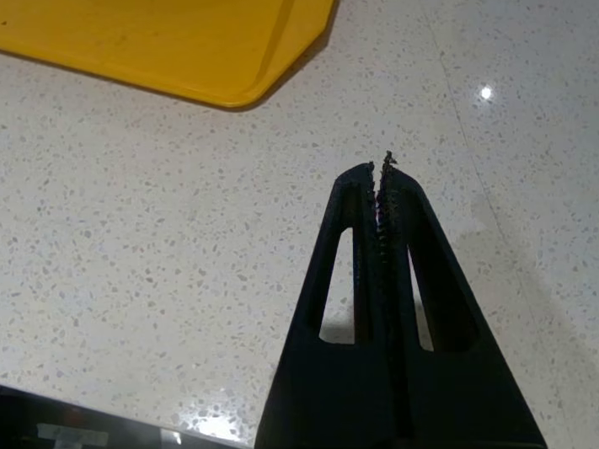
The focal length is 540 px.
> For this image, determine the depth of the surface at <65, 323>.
320 millimetres.
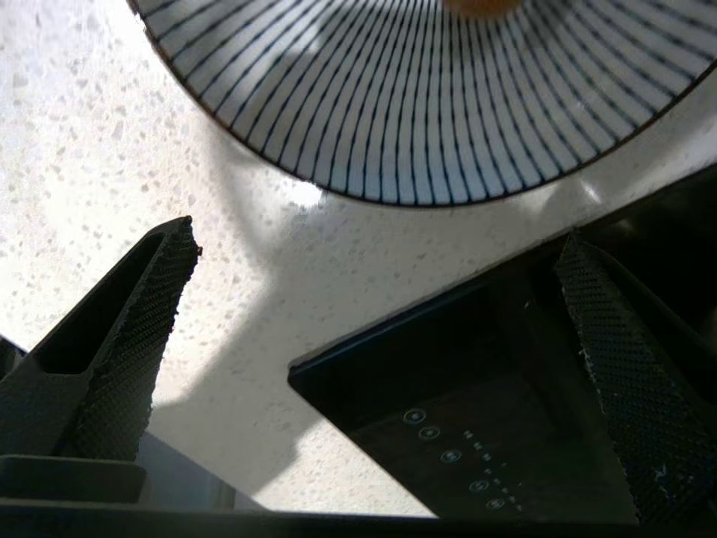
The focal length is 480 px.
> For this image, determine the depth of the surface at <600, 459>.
317 millimetres.
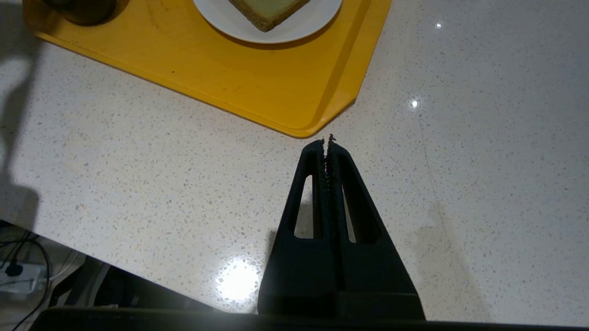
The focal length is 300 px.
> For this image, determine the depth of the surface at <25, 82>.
346 millimetres.
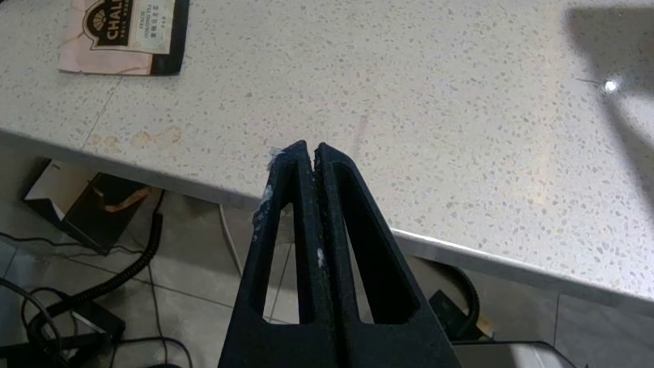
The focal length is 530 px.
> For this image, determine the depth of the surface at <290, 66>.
394 millimetres.
